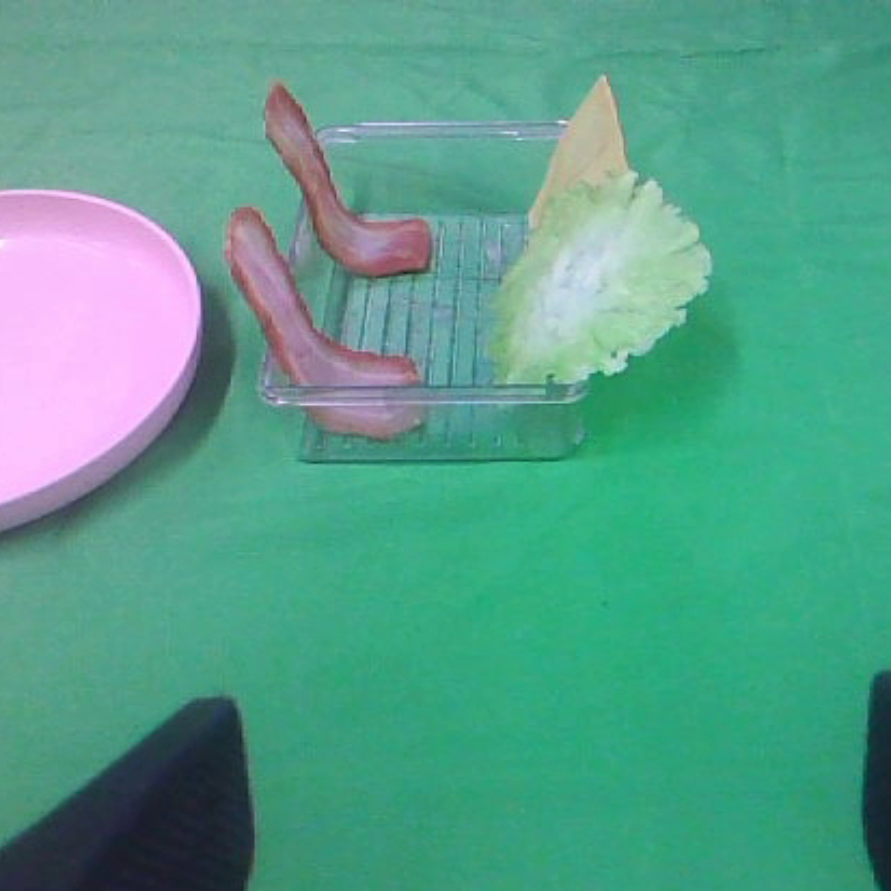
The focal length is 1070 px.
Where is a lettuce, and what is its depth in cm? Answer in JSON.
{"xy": [611, 268], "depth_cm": 45.1}
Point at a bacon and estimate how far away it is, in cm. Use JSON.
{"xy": [365, 247], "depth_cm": 53.2}
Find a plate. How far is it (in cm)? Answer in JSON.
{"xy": [26, 322], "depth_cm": 50.7}
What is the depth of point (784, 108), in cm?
62.7
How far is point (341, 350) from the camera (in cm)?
47.3
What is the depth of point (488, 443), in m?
0.458
